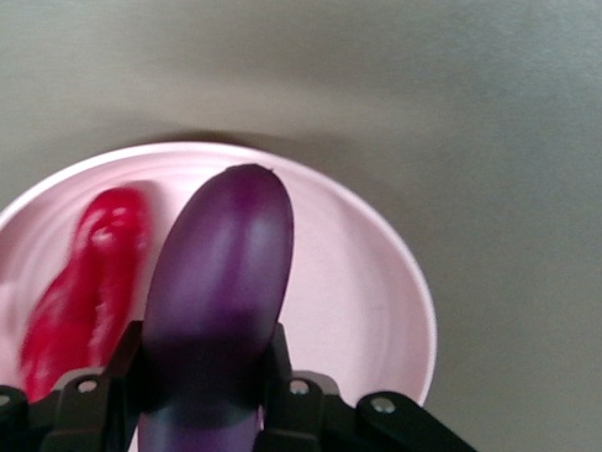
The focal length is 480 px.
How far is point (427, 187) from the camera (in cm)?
19.4
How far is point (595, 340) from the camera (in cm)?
22.1
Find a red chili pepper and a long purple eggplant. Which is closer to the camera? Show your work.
Red chili pepper: at (83, 293), depth ≈ 18.1 cm
Long purple eggplant: at (212, 280), depth ≈ 12.3 cm
Comparison: 12.3 < 18.1
Closer: long purple eggplant
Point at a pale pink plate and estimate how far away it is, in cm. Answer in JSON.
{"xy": [366, 293], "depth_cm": 19.9}
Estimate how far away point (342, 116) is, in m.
0.184
